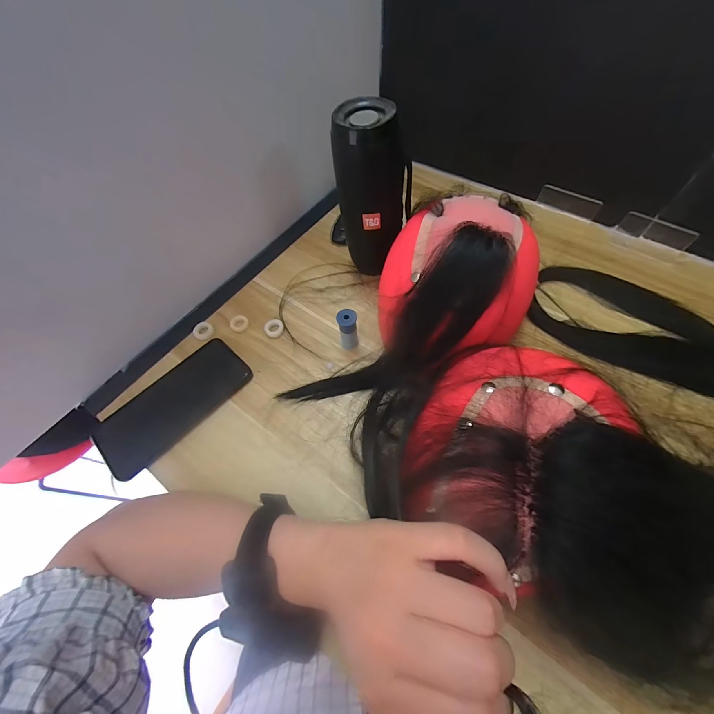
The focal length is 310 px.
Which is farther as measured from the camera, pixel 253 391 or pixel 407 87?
pixel 407 87

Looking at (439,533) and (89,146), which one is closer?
(439,533)

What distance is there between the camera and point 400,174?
325mm

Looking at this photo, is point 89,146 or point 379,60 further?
point 379,60

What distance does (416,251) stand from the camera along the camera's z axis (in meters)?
0.285

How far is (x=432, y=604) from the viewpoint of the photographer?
0.446ft

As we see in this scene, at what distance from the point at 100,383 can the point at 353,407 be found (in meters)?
0.292

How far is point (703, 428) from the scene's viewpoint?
0.298 metres

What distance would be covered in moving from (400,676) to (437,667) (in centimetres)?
1.6

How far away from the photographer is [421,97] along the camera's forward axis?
19.78 inches

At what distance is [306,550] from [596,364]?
0.347m

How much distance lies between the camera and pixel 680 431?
30.0cm

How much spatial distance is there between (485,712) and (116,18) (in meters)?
0.454

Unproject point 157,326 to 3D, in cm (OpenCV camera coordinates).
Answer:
(-24.1, -3.6, 37.2)

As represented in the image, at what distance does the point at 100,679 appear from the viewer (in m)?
0.168

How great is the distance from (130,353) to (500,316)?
40.5cm

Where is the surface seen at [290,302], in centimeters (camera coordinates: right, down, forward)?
(-8.7, -7.1, 40.6)

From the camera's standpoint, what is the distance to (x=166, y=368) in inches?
14.09

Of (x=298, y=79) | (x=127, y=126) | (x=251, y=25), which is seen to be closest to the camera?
(x=127, y=126)

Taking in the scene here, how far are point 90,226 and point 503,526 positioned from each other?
1.095 ft

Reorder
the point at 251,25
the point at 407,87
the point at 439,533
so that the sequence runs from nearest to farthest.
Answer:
1. the point at 439,533
2. the point at 251,25
3. the point at 407,87

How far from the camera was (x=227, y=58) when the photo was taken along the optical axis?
0.316 m

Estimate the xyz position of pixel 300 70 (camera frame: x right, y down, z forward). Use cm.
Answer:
(-7.1, -36.4, 39.2)
